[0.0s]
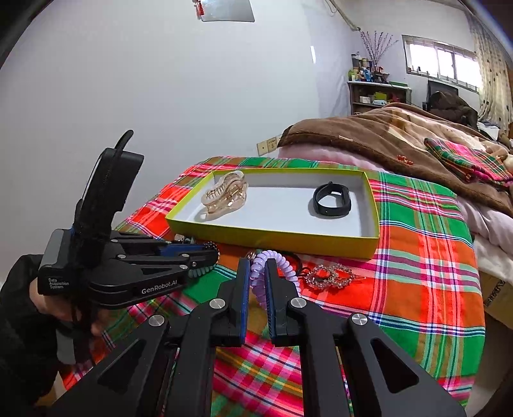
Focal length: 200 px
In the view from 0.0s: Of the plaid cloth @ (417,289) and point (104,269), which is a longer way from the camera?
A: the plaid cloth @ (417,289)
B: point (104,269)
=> A: the plaid cloth @ (417,289)
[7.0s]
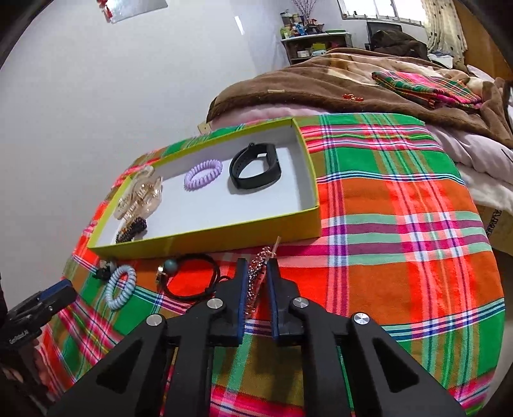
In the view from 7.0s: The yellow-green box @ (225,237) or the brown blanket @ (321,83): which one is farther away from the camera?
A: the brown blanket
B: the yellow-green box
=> A: the brown blanket
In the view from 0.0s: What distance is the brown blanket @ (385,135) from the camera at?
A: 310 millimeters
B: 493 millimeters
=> B: 493 millimeters
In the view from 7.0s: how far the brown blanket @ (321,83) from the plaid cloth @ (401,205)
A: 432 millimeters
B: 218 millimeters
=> A: 432 millimeters
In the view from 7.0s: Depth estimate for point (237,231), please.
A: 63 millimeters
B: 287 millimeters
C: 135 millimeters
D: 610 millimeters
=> C: 135 millimeters
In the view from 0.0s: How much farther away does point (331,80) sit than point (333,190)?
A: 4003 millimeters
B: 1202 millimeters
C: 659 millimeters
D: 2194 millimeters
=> B: 1202 millimeters
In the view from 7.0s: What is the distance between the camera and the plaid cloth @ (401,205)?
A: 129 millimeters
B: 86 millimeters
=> A: 129 millimeters
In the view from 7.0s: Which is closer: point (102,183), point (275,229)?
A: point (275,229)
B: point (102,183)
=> A: point (275,229)
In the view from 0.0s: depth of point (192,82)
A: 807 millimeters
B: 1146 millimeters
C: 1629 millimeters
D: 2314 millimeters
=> A: 807 millimeters
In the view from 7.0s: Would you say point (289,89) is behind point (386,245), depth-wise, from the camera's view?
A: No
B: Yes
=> B: Yes
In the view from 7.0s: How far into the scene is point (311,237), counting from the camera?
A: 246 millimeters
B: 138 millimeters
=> B: 138 millimeters
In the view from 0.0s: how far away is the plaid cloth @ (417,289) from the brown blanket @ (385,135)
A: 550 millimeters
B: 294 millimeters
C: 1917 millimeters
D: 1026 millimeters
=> A: 550 millimeters
